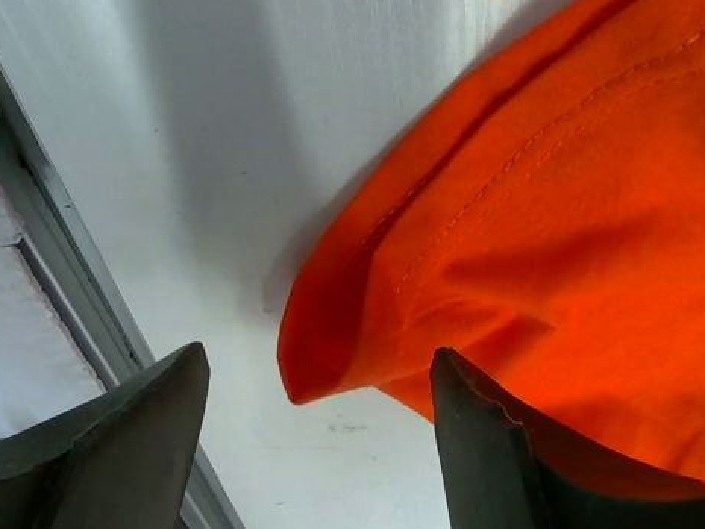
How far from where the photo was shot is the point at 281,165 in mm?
143

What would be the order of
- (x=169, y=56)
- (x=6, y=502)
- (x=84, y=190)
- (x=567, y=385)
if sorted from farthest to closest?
(x=567, y=385), (x=84, y=190), (x=169, y=56), (x=6, y=502)

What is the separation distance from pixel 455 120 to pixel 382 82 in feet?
0.063

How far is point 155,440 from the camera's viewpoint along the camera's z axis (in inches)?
4.21

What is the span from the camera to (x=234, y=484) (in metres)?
0.246

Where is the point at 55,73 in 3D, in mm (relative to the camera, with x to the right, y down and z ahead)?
(-63, -40, 126)

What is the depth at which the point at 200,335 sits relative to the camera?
182mm

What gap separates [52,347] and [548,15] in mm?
161

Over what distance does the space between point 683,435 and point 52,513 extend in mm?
198

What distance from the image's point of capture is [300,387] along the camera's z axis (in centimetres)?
15.9

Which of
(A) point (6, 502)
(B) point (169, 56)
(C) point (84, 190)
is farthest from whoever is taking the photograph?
(C) point (84, 190)

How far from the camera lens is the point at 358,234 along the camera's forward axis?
0.506ft

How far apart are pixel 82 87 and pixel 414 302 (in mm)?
98

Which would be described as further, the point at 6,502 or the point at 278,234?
the point at 278,234

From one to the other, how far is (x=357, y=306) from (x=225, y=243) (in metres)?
0.039

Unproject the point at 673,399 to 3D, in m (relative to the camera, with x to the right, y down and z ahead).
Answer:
(0.108, 0.045, 0.197)

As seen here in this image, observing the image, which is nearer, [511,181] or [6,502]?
[6,502]

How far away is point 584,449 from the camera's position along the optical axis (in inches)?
3.34

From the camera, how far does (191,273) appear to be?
6.51 inches

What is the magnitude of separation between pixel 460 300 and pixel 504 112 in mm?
58

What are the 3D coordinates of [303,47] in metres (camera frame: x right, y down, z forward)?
(-0.010, -0.045, 0.124)

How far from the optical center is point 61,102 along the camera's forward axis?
0.427 ft
